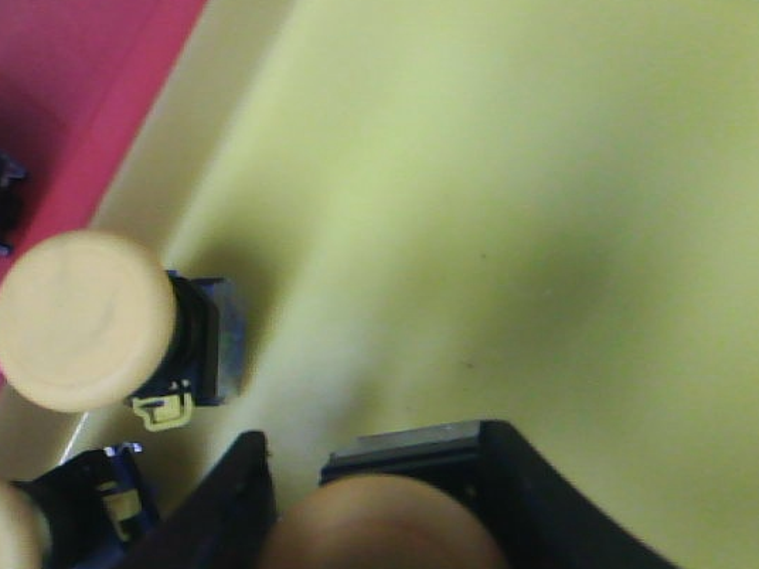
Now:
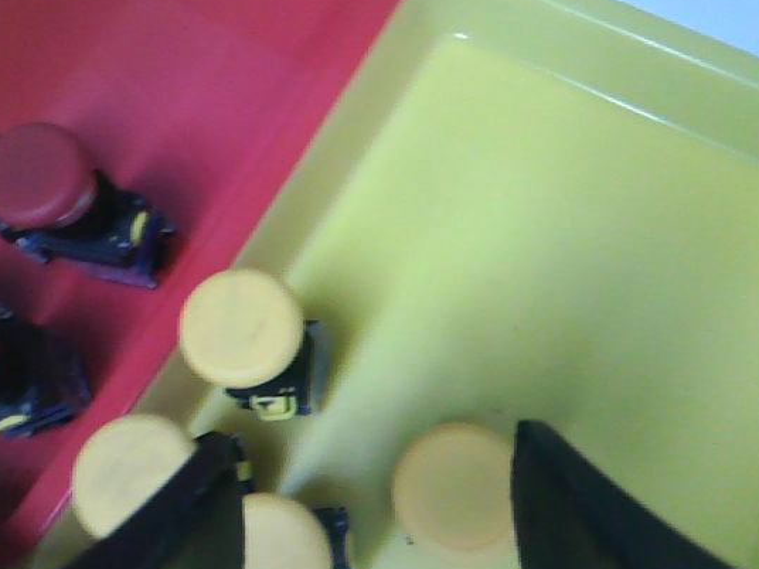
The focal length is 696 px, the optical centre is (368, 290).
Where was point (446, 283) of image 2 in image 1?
[388, 211]
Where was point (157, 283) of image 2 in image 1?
[9, 249]
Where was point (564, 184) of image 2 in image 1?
[532, 61]
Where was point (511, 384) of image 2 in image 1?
[481, 334]
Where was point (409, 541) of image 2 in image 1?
hidden
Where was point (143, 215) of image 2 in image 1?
out of view
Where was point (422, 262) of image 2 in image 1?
[355, 185]
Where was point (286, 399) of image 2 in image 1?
[180, 398]
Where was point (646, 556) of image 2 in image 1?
on the gripper
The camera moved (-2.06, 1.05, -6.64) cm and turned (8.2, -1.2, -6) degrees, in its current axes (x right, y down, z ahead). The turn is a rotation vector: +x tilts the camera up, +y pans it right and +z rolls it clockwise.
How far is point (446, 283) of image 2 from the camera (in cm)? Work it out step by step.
In image 1: (388, 211)
Lens distortion: small
Without the rotation = (388, 211) rotated by (-8.2, 1.2, 6) degrees = (405, 314)
Shift in x = 405 - 446 = -41 px
Pixels from centre = 405 - 368 = 37 px
Depth = (focal length * move right - pixels from centre * move ahead) / shift = (696 * (-2.06) - 37 * (-6.64)) / (-41) = (-1433.76 - (-245.68)) / (-41) = -1188.08 / (-41) = 29.0 cm
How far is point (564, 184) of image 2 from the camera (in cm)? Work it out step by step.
In image 1: (532, 61)
Lens distortion: small
Without the rotation = (532, 61) rotated by (-8.2, 1.2, 6) degrees = (559, 184)
Shift in x = 559 - 564 = -5 px, too small to triangulate
Estimated depth ≈ 29.7 cm
